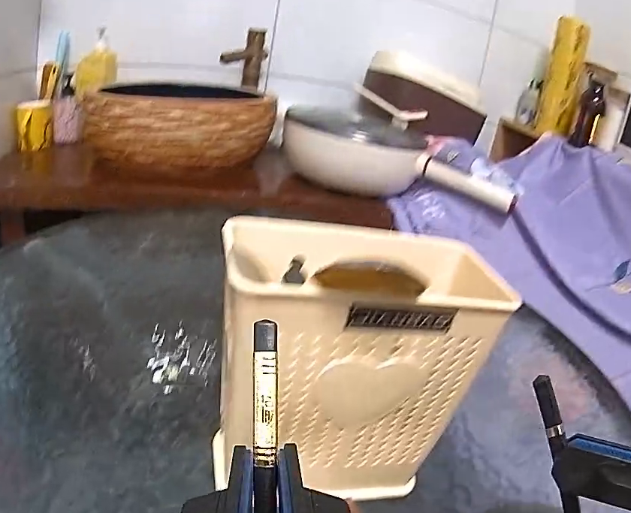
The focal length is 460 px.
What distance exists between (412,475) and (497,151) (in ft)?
4.060

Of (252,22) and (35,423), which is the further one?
(252,22)

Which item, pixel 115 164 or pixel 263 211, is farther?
pixel 115 164

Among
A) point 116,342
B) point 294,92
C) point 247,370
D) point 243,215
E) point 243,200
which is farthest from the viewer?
point 294,92

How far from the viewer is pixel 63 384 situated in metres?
0.304

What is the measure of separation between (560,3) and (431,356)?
4.792ft

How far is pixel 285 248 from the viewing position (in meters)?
0.247

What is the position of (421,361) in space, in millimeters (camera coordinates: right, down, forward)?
(52, 50, 216)

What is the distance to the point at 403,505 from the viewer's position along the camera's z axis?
0.269 m

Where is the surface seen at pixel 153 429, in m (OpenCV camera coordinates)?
(-0.111, 0.117, 0.286)

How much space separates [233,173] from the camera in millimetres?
852

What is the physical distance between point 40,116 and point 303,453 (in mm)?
965

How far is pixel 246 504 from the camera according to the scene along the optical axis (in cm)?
8.6

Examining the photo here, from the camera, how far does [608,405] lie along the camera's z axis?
0.421m

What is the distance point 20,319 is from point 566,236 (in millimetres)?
922

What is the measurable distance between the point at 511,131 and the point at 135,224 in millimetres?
1105

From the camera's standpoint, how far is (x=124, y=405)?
301mm

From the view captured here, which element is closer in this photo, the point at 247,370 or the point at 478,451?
the point at 247,370

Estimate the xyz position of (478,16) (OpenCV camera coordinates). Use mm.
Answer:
(472, -699, 1135)

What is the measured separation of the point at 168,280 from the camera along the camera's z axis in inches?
18.52

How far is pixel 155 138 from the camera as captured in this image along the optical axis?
2.353 feet

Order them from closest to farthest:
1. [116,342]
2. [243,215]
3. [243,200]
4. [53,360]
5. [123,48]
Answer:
1. [53,360]
2. [116,342]
3. [243,215]
4. [243,200]
5. [123,48]

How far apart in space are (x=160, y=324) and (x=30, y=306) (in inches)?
5.33
